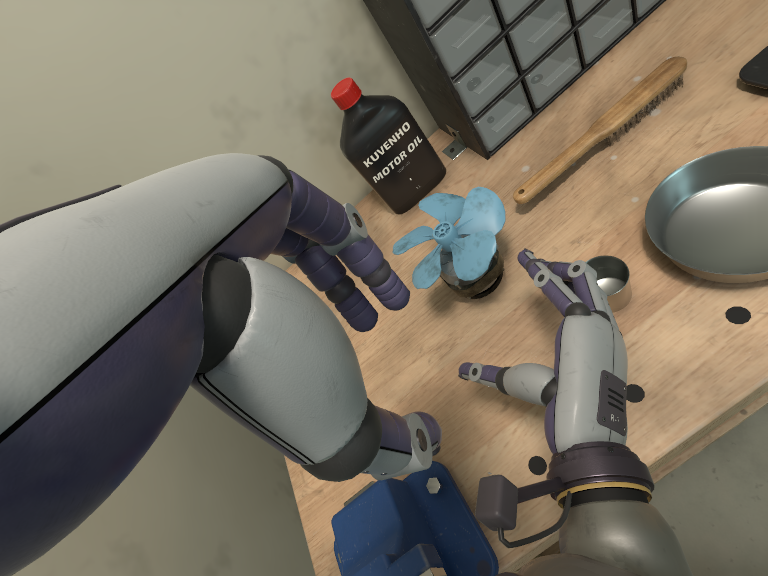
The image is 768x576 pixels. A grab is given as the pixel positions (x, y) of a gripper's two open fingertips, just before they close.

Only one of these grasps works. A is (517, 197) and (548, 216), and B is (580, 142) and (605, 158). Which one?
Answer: B

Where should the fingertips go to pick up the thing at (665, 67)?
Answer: [[583, 131], [625, 152]]

